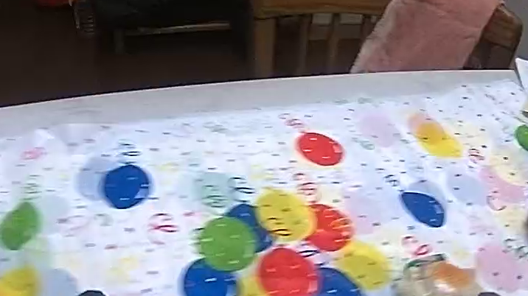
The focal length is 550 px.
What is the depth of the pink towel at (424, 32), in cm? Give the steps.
True span ≈ 15.5 cm
Endpoints: (386, 10), (468, 57)
Apparent span = √((468 − 386)² + (57 − 10)²) = 95 px
Depth = focal length × true span / apparent span = 550 × 15.5 / 95 = 89.7 cm
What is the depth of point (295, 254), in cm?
40.6
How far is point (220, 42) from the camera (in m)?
2.074
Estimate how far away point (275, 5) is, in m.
0.809
